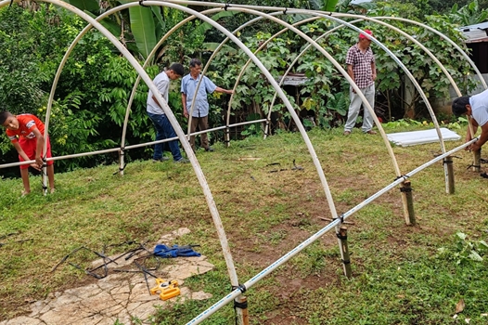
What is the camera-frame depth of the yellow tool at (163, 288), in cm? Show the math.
Edge pixels: (149, 290), (180, 290)
Physical size across the view: about 24.6 cm
Size in pixels = 180 - 149 = 31 px
Focal length: about 410 px
Depth = focal length * physical size / size in pixels = 410 * 24.6 / 31 = 325.4 cm
